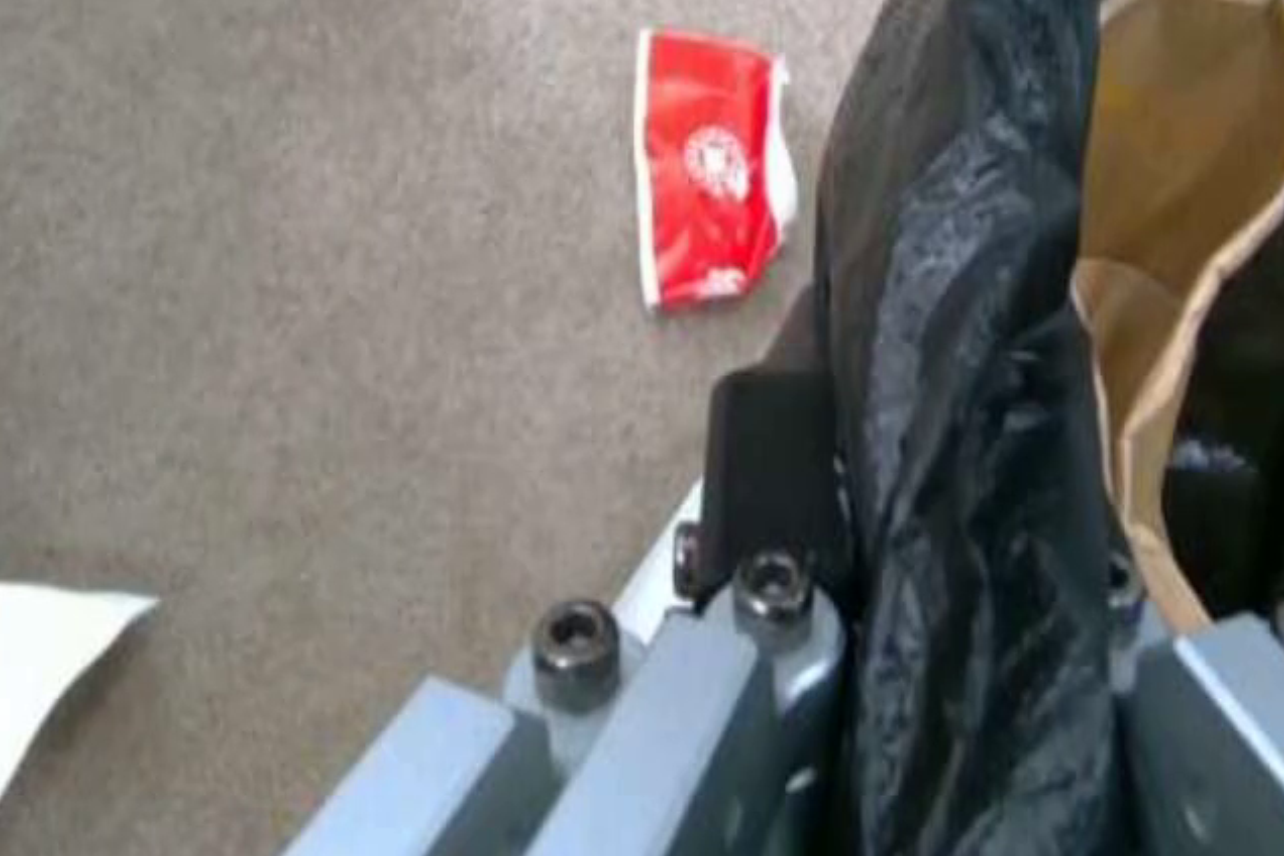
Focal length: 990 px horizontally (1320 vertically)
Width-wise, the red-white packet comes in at 3.7 inches.
